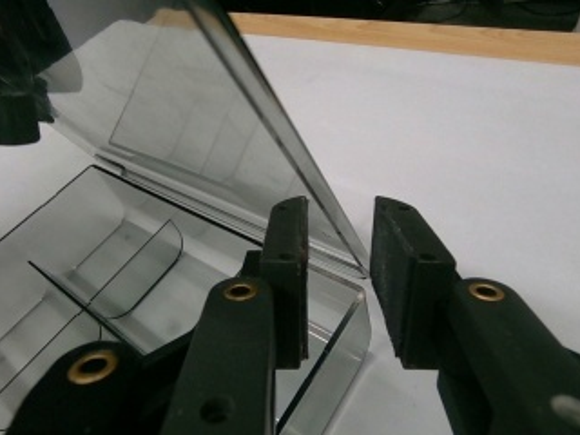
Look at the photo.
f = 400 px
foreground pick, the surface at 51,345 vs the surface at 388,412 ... surface at 388,412
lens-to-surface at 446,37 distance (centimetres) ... 34.3
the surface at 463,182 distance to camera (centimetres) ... 21.1
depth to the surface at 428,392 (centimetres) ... 15.0
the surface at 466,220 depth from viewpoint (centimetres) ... 19.5
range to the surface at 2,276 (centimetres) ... 21.3
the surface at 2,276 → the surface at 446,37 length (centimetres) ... 37.1
